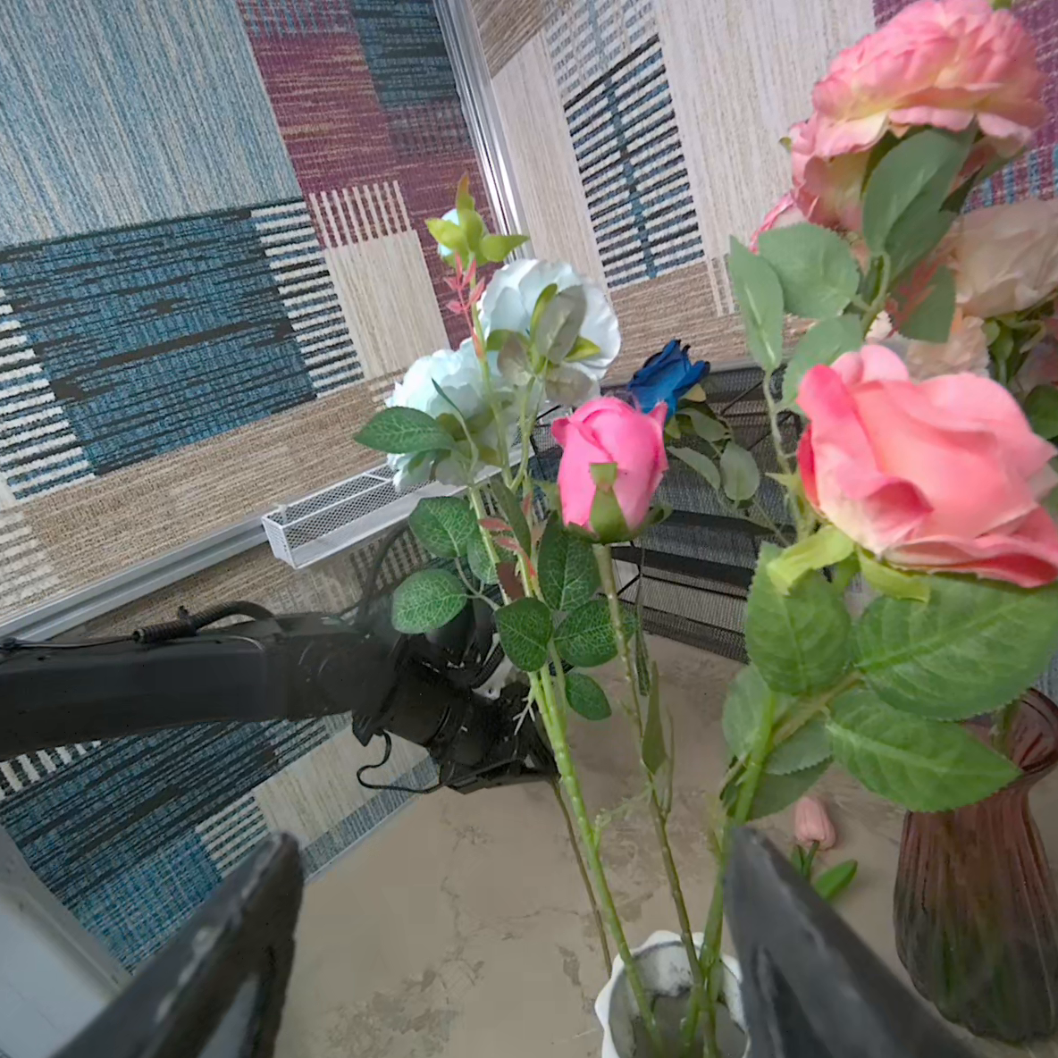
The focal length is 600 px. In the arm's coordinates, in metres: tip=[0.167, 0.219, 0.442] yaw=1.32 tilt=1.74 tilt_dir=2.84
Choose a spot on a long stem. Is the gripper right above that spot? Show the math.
Long stem: at (603, 552)
Spot straight below the gripper: below the picture
Offset right in the picture ≈ 0.035 m
Offset up in the picture ≈ 0.178 m
Picture right, in the arm's axes = (cos(yaw), sin(yaw)) = (cos(1.32), sin(1.32)) = (0.248, 0.969)
Picture up, in the arm's axes = (-sin(yaw), cos(yaw)) = (-0.969, 0.248)
Move = offset right × picture right + offset up × picture up = 0.035 × (0.248, 0.969) + 0.178 × (-0.969, 0.248) = (-0.164, 0.078) m
Goal = tip + move = (0.167, 0.219) + (-0.164, 0.078) = (0.003, 0.297) m
Distance to move = √((-0.164)² + 0.078²) = 0.182 m
Lined up (within 0.02 m)? 0.182 ≥ 0.02, so no
